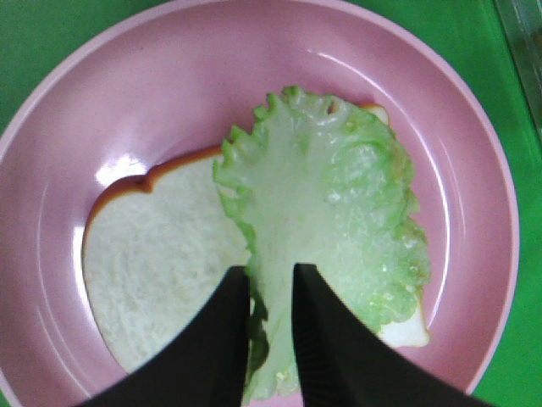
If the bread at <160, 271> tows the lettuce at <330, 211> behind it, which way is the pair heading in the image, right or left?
Left.
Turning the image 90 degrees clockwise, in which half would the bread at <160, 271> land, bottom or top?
Top.
